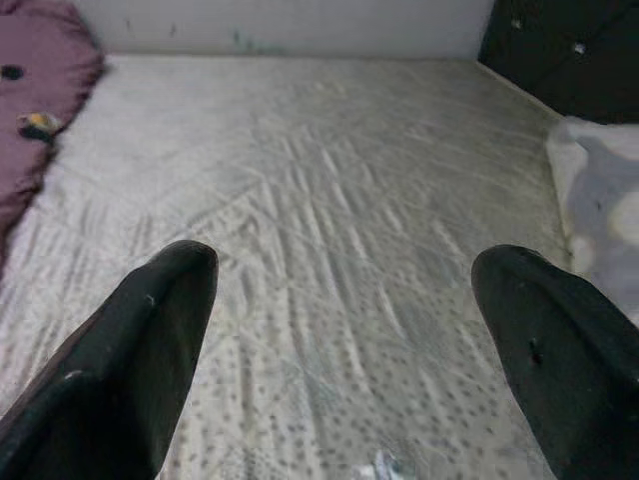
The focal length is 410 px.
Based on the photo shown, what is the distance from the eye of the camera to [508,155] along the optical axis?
2.922ft

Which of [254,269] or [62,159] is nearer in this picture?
[254,269]

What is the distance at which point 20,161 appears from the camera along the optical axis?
67.4 centimetres

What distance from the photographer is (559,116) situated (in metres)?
1.07

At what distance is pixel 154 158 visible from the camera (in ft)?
2.49

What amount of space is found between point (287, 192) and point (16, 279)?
403 millimetres

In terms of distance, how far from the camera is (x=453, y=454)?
39.3 centimetres

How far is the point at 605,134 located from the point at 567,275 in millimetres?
788

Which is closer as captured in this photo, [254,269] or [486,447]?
[486,447]

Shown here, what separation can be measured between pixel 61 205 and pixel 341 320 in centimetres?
47.8

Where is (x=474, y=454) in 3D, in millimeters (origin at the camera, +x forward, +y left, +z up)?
(395, -149, -208)

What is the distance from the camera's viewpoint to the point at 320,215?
665 millimetres

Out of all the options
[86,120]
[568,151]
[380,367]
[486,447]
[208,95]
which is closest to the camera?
[486,447]

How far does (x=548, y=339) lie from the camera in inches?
2.81

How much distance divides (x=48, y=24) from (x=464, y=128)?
1.05 m

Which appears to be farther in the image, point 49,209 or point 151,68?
point 151,68

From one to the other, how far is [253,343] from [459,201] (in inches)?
18.28

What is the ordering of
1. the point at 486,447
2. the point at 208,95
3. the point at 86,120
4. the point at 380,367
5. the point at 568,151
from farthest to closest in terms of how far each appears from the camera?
1. the point at 208,95
2. the point at 86,120
3. the point at 568,151
4. the point at 380,367
5. the point at 486,447

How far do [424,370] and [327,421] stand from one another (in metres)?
0.13

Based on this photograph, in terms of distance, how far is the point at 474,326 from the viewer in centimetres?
51.7

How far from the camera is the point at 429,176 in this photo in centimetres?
79.2

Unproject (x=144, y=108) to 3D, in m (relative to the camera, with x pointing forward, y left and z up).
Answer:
(0.908, 0.397, 0.297)

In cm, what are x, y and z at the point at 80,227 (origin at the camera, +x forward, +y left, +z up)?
(60.0, 35.7, 2.0)
